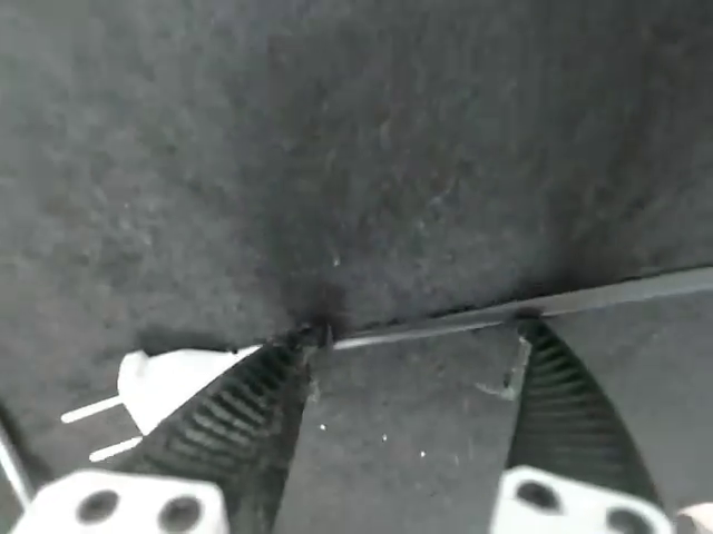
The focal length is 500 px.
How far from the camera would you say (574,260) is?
110 mm

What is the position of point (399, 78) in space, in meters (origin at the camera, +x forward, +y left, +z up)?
(0.080, -0.008, 0.029)

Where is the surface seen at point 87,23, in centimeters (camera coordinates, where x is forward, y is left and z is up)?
(6.9, 3.6, 3.2)

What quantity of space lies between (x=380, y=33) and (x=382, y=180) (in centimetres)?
2.6

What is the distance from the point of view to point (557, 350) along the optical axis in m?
0.109

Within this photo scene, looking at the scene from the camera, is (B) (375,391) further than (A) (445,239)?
Yes

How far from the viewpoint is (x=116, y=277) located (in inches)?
3.92

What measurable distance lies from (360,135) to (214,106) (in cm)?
2.4

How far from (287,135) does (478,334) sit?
6.8 centimetres

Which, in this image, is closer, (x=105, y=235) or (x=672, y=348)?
(x=105, y=235)

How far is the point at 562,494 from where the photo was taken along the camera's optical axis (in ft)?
0.245

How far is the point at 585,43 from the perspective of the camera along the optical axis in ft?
0.264

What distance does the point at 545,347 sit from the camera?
0.110 metres

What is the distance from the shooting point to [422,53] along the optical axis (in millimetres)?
78

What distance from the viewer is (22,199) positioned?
8.6cm

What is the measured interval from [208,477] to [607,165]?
0.090 m

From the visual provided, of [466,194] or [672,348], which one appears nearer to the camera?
[466,194]
